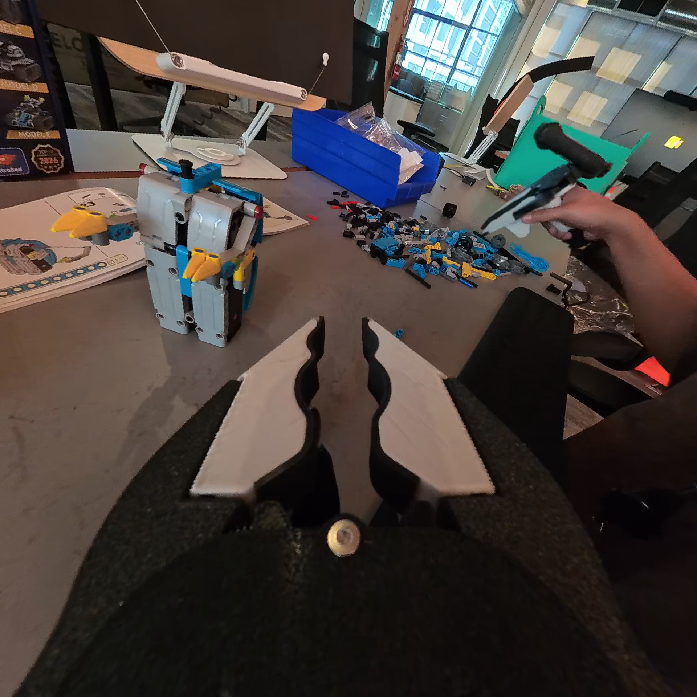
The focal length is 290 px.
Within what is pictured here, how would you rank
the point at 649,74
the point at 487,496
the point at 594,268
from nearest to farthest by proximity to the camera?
the point at 487,496 < the point at 594,268 < the point at 649,74

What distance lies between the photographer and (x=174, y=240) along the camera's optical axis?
18.5 centimetres

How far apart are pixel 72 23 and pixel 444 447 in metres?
0.52

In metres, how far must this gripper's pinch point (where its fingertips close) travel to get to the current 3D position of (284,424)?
0.08

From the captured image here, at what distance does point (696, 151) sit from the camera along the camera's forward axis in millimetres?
3969

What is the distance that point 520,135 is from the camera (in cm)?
120.9

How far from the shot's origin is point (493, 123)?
4.489 feet

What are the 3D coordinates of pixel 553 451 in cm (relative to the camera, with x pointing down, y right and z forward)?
(8.5, 16.9, 24.1)

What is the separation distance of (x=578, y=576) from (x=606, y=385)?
0.44 metres

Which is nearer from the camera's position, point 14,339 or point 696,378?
point 14,339

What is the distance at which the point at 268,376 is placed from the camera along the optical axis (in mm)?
95

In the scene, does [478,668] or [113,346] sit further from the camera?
[113,346]

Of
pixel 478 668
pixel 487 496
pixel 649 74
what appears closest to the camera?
pixel 478 668

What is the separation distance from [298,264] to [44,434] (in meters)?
0.28

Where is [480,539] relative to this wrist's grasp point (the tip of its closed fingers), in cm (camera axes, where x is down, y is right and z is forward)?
(5.0, 2.5, -9.8)

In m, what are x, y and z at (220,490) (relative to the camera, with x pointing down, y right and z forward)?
(0.031, -0.028, 0.063)

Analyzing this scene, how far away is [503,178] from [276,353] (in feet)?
5.10

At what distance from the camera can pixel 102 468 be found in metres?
0.16

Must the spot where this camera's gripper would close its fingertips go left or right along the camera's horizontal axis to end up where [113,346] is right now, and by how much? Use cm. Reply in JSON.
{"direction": "left", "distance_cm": 17.4}

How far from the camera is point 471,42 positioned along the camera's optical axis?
4895 mm

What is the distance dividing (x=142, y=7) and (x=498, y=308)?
1.858ft

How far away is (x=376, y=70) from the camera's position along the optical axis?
1567mm

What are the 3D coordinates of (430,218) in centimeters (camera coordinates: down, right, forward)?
(-29.4, 18.6, 66.3)

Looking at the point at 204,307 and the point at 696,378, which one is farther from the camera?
the point at 696,378

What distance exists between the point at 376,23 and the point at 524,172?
552.2cm

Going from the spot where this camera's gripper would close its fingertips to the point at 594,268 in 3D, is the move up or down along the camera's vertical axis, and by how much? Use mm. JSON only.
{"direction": "up", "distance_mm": 316}

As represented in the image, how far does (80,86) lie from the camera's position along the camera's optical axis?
2.54 m
